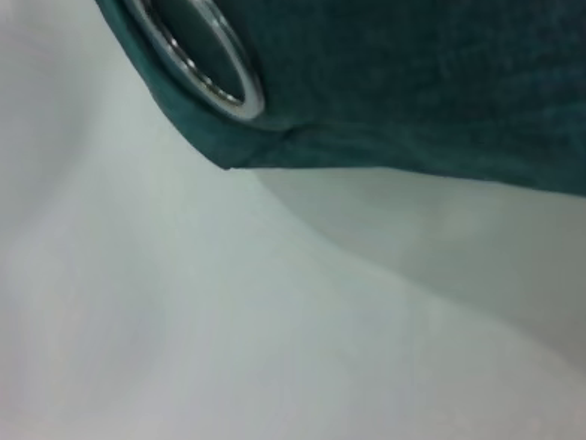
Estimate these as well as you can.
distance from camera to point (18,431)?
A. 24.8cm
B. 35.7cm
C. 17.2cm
A. 24.8cm
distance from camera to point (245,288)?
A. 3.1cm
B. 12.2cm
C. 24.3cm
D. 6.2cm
C. 24.3cm
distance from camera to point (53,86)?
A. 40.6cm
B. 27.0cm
B. 27.0cm
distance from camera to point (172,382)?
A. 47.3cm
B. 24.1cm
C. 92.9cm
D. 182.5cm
B. 24.1cm
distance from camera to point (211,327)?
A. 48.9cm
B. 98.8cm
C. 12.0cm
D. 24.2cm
D. 24.2cm
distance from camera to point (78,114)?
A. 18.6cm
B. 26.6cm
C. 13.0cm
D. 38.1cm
B. 26.6cm
